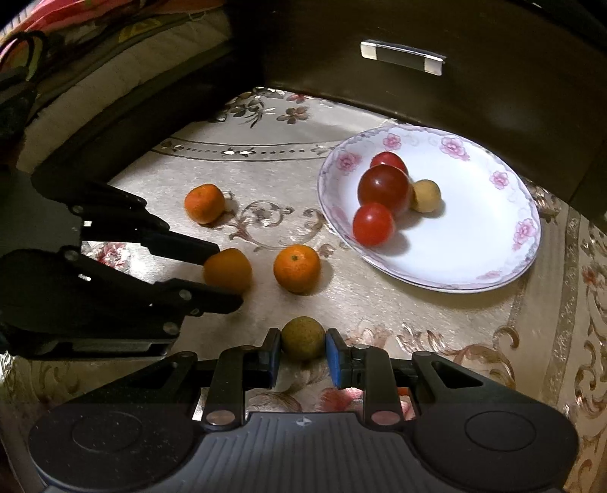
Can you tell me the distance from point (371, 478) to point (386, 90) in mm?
345

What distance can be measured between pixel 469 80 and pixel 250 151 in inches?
9.71

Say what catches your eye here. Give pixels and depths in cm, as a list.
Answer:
- small yellow-brown fruit (302, 338): 14.0 cm
- tan round fruit (426, 195): 19.3 cm

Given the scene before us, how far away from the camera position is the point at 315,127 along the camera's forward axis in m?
0.30

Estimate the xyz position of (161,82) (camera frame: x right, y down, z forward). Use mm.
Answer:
(-199, -257, 291)

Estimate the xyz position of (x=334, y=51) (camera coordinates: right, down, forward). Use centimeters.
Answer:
(3.5, -26.0, 26.3)

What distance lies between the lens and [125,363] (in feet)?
0.55

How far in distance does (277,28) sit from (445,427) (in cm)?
42.4

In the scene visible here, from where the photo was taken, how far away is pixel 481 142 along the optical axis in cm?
23.7

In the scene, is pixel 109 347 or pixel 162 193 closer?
pixel 109 347

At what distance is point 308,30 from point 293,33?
0.081 feet

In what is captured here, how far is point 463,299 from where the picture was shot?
0.568 feet

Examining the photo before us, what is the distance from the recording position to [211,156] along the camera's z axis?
29.1 cm

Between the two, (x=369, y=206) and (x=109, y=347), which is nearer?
(x=109, y=347)

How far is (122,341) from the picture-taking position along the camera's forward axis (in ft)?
0.32

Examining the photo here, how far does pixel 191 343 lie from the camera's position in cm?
17.6

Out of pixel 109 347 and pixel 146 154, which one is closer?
pixel 109 347

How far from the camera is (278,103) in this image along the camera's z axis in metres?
0.34
